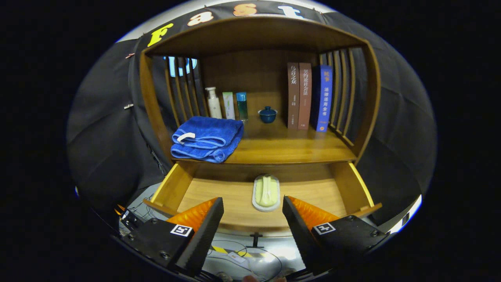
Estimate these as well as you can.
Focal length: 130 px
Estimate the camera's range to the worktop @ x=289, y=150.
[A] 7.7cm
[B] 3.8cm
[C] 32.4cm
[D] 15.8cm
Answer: C
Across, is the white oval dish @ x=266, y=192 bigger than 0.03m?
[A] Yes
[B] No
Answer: A
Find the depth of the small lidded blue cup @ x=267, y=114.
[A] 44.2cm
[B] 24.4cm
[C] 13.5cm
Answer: A
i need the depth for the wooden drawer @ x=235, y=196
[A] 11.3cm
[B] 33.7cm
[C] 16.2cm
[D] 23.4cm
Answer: B
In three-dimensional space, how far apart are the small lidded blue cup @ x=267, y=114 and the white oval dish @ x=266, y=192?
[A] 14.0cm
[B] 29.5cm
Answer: B
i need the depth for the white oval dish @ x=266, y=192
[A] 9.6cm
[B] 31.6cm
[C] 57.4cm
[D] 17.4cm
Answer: B
